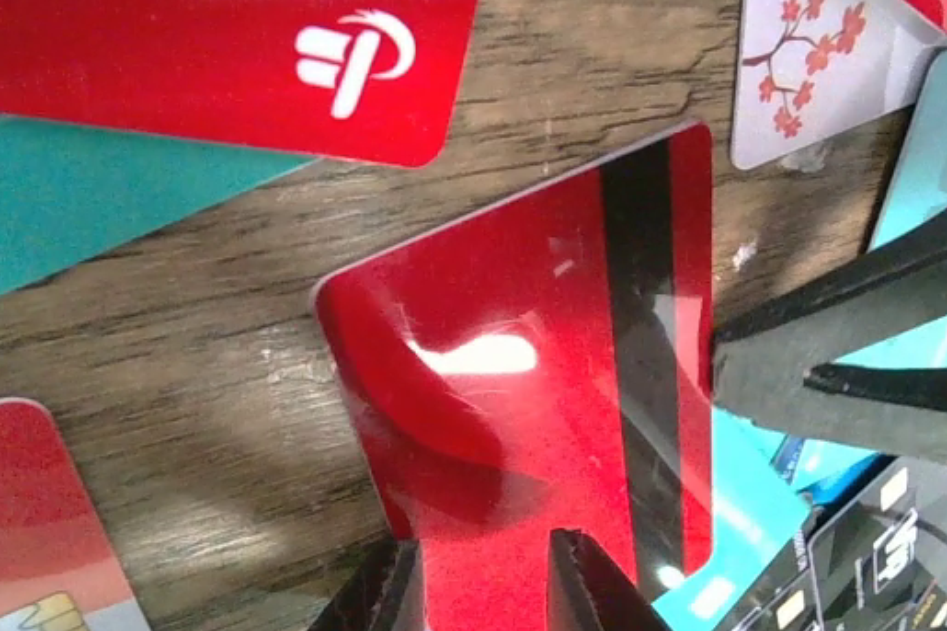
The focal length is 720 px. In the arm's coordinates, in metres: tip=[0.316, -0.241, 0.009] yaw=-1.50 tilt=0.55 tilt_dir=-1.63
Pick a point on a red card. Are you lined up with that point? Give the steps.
Red card: pixel (260, 6)
Spot straight below the gripper: (464, 549)
Gap right in the image ≈ -0.018 m
Gap up in the image ≈ 0.071 m
Image right, in the arm's axes = (cos(yaw), sin(yaw)) = (cos(-1.50), sin(-1.50)) = (0.071, -0.997)
Image up, in the arm's axes = (-sin(yaw), cos(yaw)) = (0.997, 0.071)
Move = gap right × image right + gap up × image up = -0.018 × (0.071, -0.997) + 0.071 × (0.997, 0.071) = (0.070, 0.023) m
Goal = tip + move = (0.316, -0.241) + (0.070, 0.023) = (0.386, -0.218) m
Distance to move = √(0.070² + 0.023²) = 0.074 m
Lined up (within 0.02 m)? 0.074 ≥ 0.02, so no
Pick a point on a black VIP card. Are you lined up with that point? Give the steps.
Black VIP card: pixel (881, 552)
Spot straight below the gripper: (464, 549)
Gap right in the image ≈ 0.123 m
Gap up in the image ≈ -0.068 m
Image right, in the arm's axes = (cos(yaw), sin(yaw)) = (cos(-1.50), sin(-1.50)) = (0.071, -0.997)
Image up, in the arm's axes = (-sin(yaw), cos(yaw)) = (0.997, 0.071)
Move = gap right × image right + gap up × image up = 0.123 × (0.071, -0.997) + (-0.068) × (0.997, 0.071) = (-0.059, -0.127) m
Goal = tip + move = (0.316, -0.241) + (-0.059, -0.127) = (0.257, -0.368) m
Distance to move = √((-0.059)² + (-0.127)²) = 0.140 m
Lined up (within 0.02 m)? 0.140 ≥ 0.02, so no
